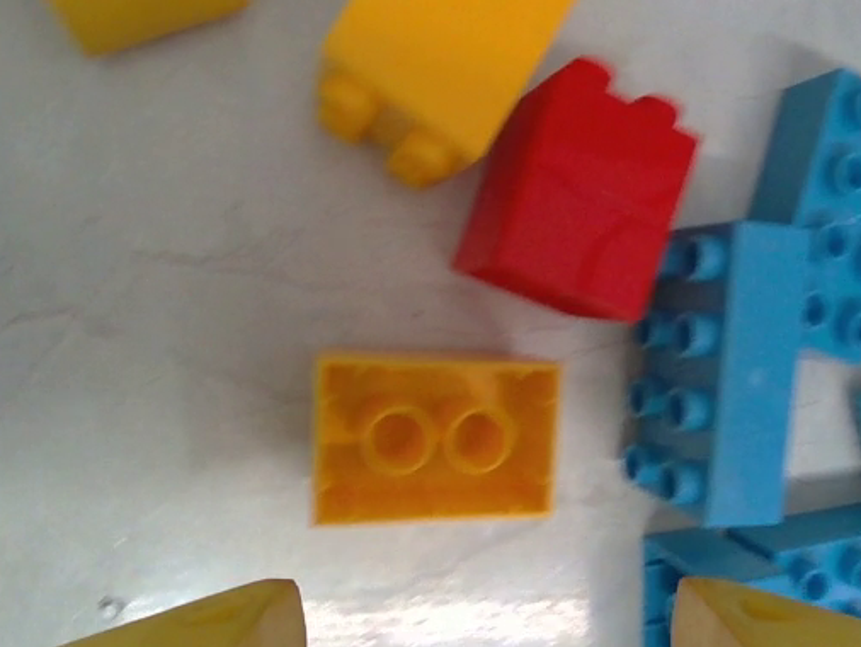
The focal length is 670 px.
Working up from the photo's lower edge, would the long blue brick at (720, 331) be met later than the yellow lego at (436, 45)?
no
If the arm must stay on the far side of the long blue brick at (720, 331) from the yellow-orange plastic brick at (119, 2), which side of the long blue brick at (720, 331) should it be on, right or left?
right
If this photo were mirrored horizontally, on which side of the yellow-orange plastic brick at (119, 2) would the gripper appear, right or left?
left
